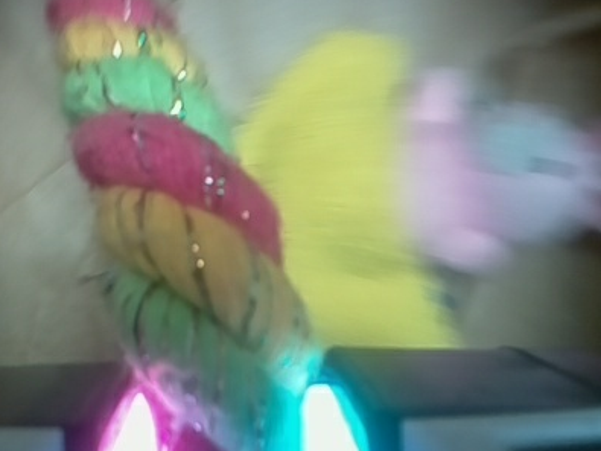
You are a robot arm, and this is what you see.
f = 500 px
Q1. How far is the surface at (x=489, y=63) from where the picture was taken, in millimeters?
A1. 141 mm

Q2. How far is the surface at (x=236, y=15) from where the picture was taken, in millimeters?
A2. 129 mm

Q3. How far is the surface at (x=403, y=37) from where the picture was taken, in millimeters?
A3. 137 mm

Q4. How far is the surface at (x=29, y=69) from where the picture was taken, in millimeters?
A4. 115 mm

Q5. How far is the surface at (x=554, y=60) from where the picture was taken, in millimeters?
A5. 144 mm

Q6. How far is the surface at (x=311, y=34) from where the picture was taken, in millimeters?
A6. 133 mm

